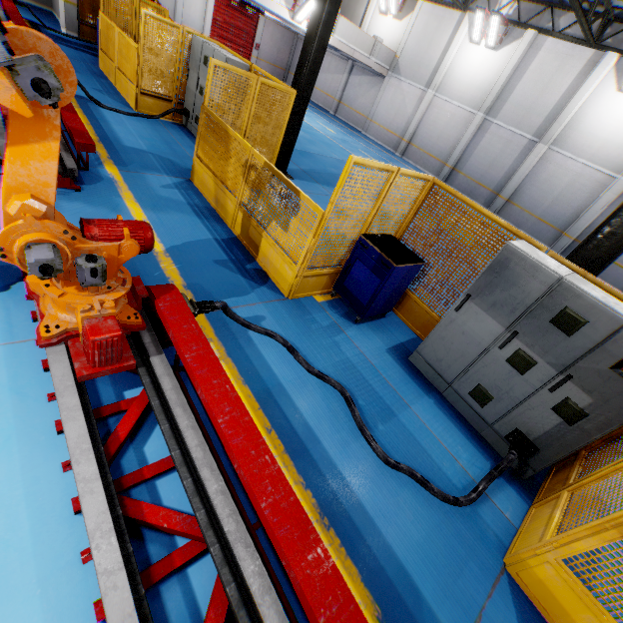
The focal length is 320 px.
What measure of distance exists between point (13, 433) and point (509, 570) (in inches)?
178

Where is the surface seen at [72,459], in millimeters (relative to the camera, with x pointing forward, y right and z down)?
(2142, -1595, 988)

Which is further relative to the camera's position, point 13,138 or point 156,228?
point 156,228

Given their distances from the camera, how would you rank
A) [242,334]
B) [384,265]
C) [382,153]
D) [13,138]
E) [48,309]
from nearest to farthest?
[13,138]
[48,309]
[242,334]
[384,265]
[382,153]

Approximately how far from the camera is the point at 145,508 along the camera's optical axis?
2.27 m

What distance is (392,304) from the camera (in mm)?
5448

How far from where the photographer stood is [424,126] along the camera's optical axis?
69.2ft

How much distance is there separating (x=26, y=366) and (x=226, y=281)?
250 cm

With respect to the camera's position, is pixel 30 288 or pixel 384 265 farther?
pixel 384 265

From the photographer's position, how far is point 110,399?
290cm

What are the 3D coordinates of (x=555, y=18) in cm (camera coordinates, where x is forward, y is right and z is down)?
(1561, 1202, -1443)

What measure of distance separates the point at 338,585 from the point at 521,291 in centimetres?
347

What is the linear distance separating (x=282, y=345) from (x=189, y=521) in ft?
7.35

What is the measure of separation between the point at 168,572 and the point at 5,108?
7.39 metres

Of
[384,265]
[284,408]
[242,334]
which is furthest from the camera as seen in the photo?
[384,265]

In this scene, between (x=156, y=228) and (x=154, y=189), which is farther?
(x=154, y=189)

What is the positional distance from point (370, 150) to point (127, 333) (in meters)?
20.3

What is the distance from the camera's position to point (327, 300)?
5.45 meters

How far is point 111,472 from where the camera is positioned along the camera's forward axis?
98.4 inches

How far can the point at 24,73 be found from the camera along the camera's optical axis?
1.75m

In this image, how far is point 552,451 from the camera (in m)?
3.76

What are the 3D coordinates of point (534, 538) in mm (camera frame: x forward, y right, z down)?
(3139, 2186, 2225)

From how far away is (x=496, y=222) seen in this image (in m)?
4.50
